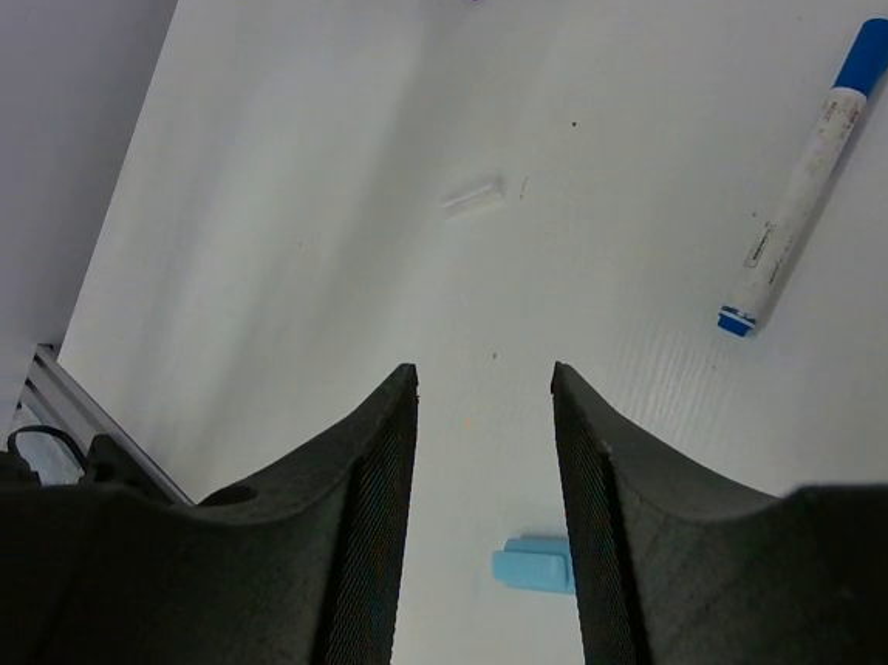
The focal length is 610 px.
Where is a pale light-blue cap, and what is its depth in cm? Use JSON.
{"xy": [531, 565], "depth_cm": 29.1}
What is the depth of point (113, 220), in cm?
64.3
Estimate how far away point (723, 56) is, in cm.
29.7
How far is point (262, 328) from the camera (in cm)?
46.5
